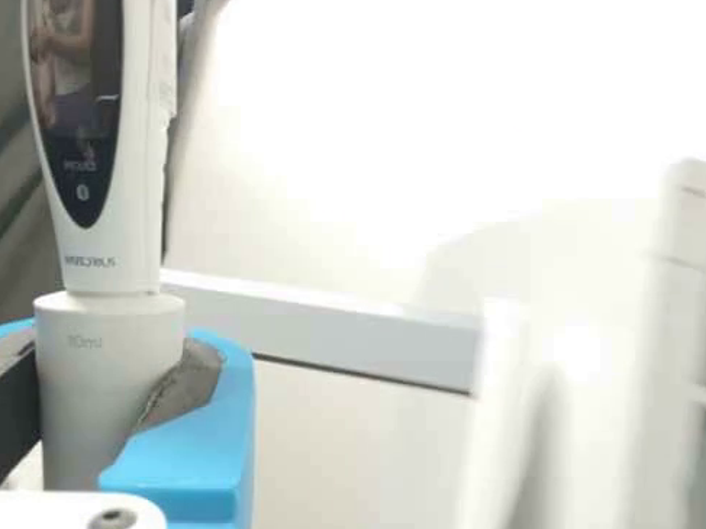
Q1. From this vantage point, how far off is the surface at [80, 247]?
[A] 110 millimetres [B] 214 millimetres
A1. A

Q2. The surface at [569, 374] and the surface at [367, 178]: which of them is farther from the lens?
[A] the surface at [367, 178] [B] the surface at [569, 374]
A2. A

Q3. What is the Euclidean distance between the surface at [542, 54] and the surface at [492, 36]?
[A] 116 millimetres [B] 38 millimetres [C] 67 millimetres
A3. A

